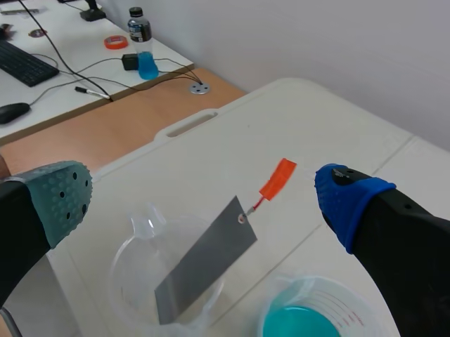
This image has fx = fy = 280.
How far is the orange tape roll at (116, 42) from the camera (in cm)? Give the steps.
Actual size ≈ 10.3 cm
Endpoints: (103, 42), (128, 42)
Size in pixels = 128 - 103 = 25 px
Depth = focal length * actual size / size in pixels = 280 * 10.3 / 25 = 115.4 cm
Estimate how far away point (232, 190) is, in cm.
39.0
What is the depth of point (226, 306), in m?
0.288
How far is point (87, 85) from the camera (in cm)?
92.4
